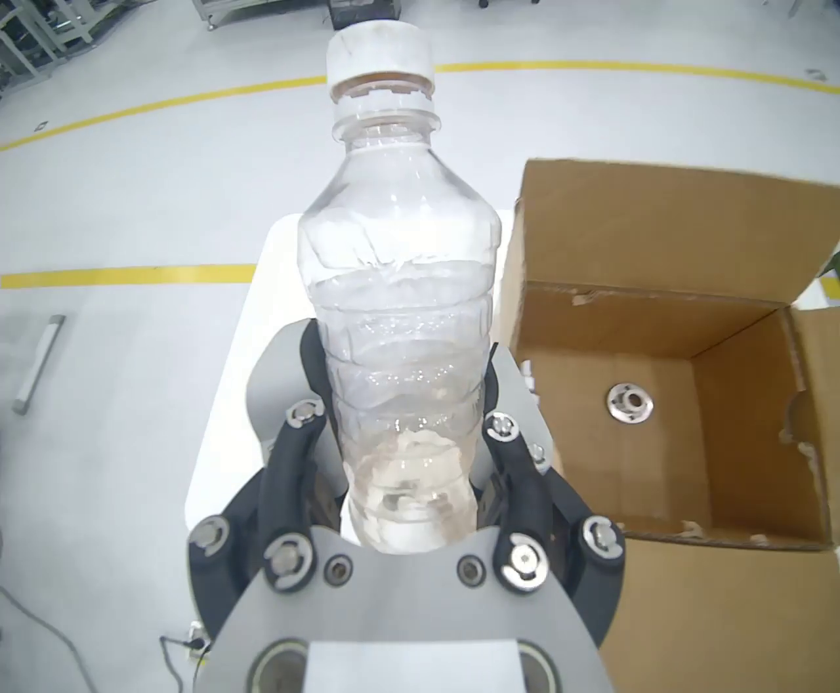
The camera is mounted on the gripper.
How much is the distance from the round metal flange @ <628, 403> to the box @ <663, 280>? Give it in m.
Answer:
Close to 0.18 metres.
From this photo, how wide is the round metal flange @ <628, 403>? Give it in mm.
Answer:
The round metal flange @ <628, 403>: about 60 millimetres.
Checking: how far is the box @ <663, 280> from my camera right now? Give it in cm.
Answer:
Looks like 31 centimetres.
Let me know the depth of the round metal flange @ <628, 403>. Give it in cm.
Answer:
41 centimetres from the camera.
